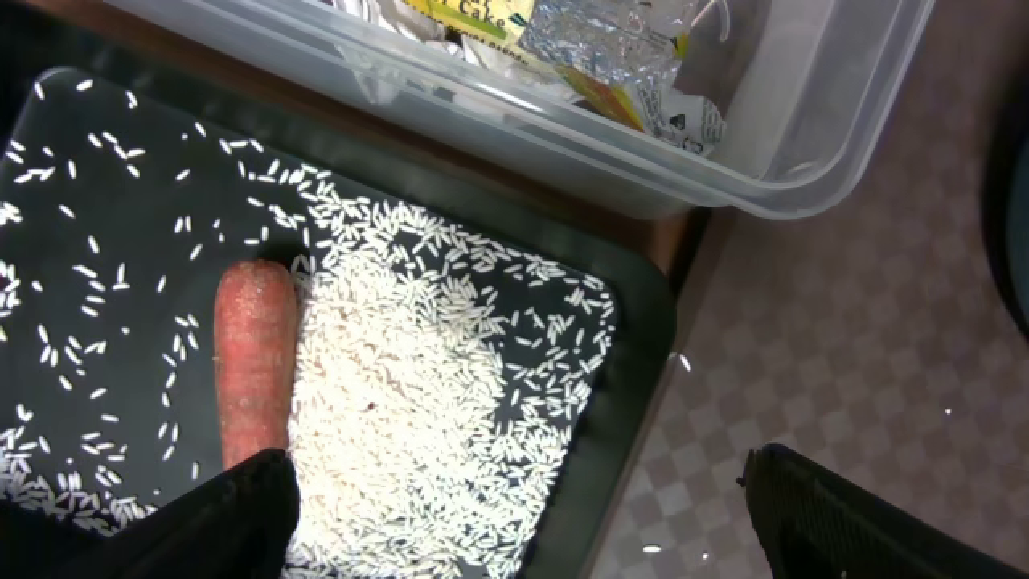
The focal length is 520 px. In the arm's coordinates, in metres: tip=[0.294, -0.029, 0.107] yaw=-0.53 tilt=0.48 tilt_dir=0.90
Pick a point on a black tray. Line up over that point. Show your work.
Black tray: at (44, 45)
Going straight down, the gripper lands at: (495, 381)
Offset right in the image ≈ -0.174 m
Offset up in the image ≈ 0.129 m
Image right, in the arm's axes = (cos(yaw), sin(yaw)) = (cos(-0.53), sin(-0.53)) = (0.863, -0.506)
Image up, in the arm's axes = (-sin(yaw), cos(yaw)) = (0.506, 0.863)
Move = offset right × image right + offset up × image up = -0.174 × (0.863, -0.506) + 0.129 × (0.506, 0.863) = (-0.085, 0.199) m
New position = tip + move = (0.294, -0.029) + (-0.085, 0.199) = (0.209, 0.170) m
Distance to move = √((-0.085)² + 0.199²) = 0.216 m
Already lined up (within 0.02 m)? 0.216 ≥ 0.02, so no
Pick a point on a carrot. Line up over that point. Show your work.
Carrot: at (254, 303)
Going straight down, the gripper lands at: (495, 381)
Offset right in the image ≈ -0.084 m
Offset up in the image ≈ 0.031 m
Image right, in the arm's axes = (cos(yaw), sin(yaw)) = (cos(-0.53), sin(-0.53)) = (0.863, -0.506)
Image up, in the arm's axes = (-sin(yaw), cos(yaw)) = (0.506, 0.863)
Move = offset right × image right + offset up × image up = -0.084 × (0.863, -0.506) + 0.031 × (0.506, 0.863) = (-0.057, 0.069) m
New position = tip + move = (0.294, -0.029) + (-0.057, 0.069) = (0.237, 0.040) m
Distance to move = √((-0.057)² + 0.069²) = 0.089 m
Already lined up (within 0.02 m)? 0.089 ≥ 0.02, so no
